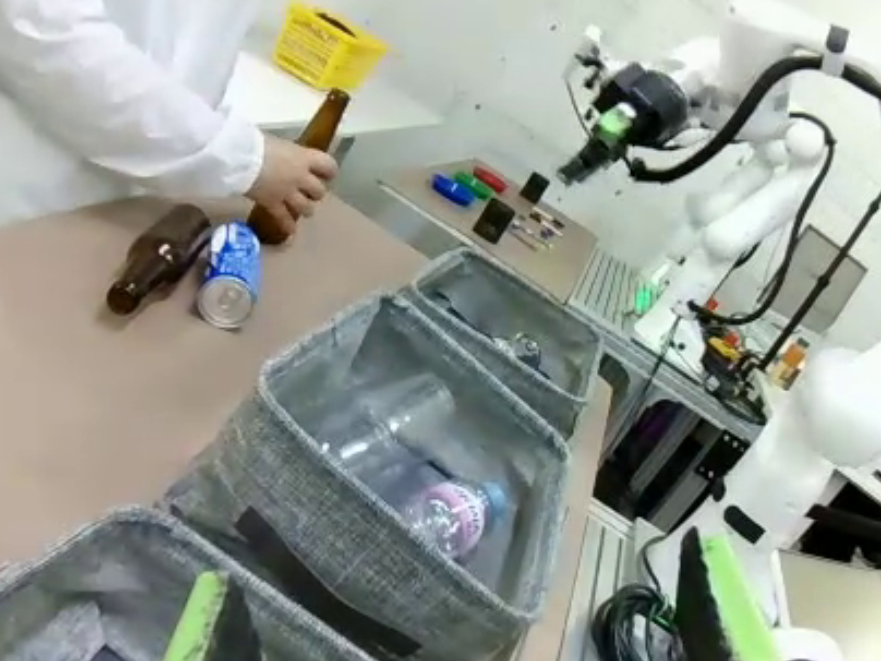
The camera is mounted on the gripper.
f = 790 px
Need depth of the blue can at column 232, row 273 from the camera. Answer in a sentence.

Measured from the camera, the blue can at column 232, row 273 is 27.2 inches away.

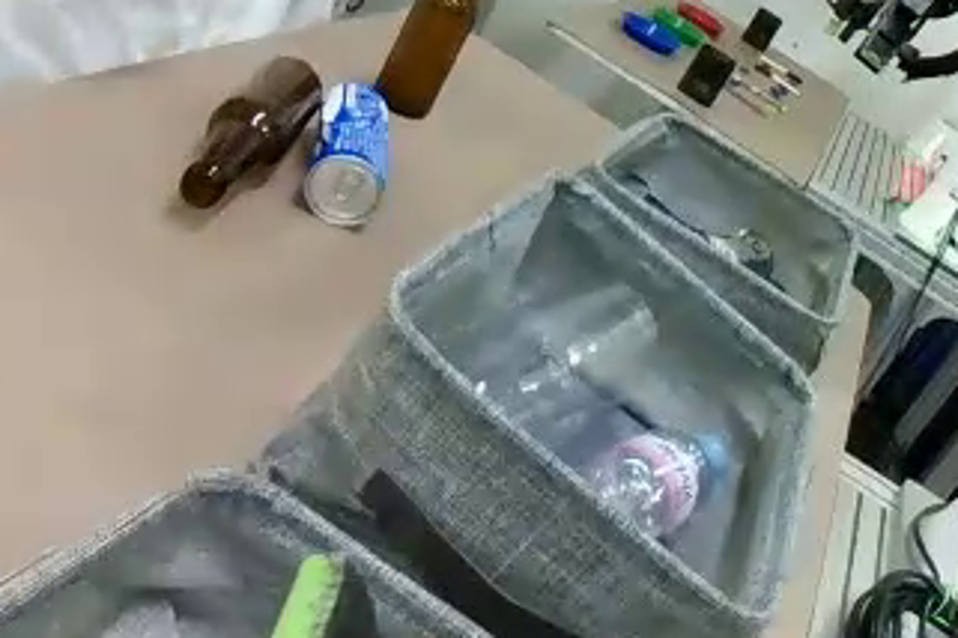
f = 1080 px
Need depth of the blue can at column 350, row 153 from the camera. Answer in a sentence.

Measured from the camera, the blue can at column 350, row 153 is 27.2 inches away.

